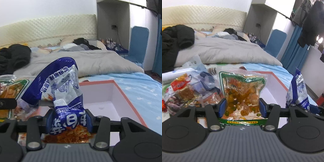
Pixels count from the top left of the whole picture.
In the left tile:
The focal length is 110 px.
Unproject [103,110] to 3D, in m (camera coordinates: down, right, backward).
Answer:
(0.133, 0.102, -0.508)

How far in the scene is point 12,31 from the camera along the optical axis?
162.2 centimetres

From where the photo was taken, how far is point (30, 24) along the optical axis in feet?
5.47

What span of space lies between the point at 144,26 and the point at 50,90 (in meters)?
2.17

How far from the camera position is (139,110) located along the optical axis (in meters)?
0.50

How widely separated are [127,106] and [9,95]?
0.37m

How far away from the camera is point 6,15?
5.036 feet

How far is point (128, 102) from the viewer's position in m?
0.38

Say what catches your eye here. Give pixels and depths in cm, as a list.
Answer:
- blue chair (138,43): 155.4 cm

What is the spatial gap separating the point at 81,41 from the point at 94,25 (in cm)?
62.4

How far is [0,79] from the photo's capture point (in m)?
0.20

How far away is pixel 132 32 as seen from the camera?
1.63m

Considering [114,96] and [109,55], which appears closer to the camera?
[114,96]

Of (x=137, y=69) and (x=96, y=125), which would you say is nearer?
(x=96, y=125)

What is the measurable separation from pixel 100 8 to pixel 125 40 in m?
0.74

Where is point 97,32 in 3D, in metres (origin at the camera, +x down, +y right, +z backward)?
(-0.895, 0.330, -2.006)

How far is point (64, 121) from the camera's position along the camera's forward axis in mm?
112

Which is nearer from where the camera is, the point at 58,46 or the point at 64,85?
the point at 64,85
